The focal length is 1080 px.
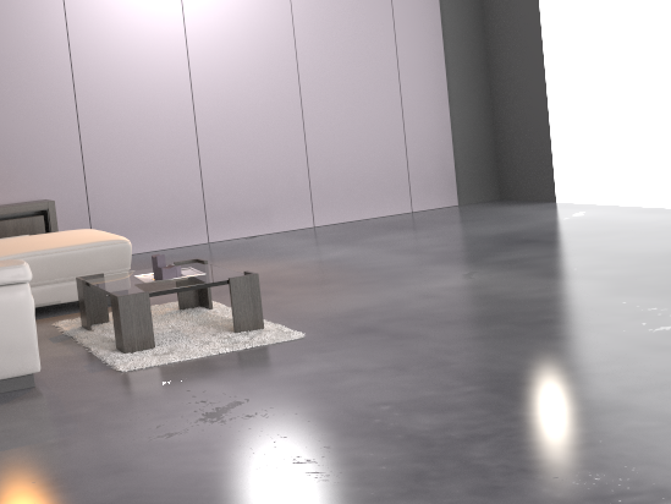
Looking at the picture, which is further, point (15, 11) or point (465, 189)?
point (465, 189)

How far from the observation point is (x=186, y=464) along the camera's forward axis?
3.32 m

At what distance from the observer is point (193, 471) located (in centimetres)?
325

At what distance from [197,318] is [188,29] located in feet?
13.3

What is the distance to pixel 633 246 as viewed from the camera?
22.2 ft

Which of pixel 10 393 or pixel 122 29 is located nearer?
pixel 10 393

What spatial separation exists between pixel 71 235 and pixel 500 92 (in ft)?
16.2

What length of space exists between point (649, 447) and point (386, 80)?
707 centimetres

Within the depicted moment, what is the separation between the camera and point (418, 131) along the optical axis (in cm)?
1003

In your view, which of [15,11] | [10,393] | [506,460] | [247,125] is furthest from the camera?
[247,125]

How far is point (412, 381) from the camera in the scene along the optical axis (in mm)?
4065

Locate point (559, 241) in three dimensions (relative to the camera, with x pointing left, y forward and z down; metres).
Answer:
(-1.47, 7.29, -0.07)

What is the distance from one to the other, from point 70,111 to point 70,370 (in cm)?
429

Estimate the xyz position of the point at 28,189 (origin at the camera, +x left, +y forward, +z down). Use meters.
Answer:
(2.46, 8.53, -0.50)

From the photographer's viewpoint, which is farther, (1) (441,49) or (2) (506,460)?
(1) (441,49)

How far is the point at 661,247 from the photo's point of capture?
6617mm

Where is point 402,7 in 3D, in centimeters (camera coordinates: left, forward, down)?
(-61, 987, -223)

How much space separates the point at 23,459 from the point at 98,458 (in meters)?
0.27

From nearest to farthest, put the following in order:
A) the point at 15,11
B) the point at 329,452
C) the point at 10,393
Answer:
1. the point at 329,452
2. the point at 10,393
3. the point at 15,11

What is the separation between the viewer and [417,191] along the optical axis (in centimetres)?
1008

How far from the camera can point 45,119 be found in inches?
336

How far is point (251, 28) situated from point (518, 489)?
696cm

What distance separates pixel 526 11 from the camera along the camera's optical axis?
9.68 meters
